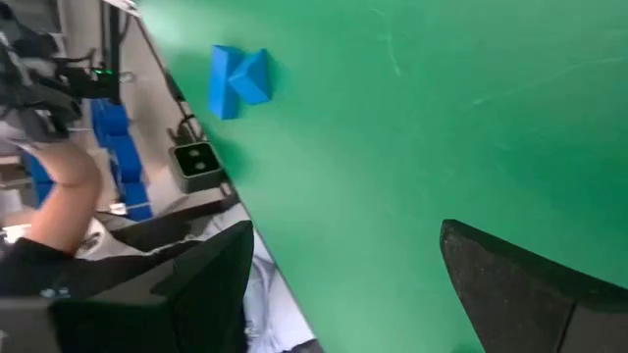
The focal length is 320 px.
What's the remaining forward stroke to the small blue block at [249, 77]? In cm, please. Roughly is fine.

about 16 cm

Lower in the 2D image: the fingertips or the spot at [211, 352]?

the spot at [211, 352]

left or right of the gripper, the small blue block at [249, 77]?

left

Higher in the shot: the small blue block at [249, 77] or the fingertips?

the small blue block at [249, 77]

